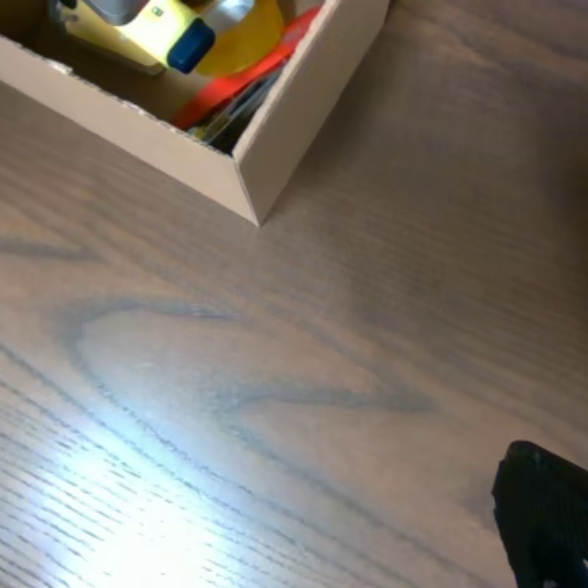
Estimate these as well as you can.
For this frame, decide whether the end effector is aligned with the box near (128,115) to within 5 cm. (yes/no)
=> no
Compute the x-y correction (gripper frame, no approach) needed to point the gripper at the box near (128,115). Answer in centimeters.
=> left: 4.3 cm; up: 4.8 cm
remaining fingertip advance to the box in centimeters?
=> approximately 14.7 cm
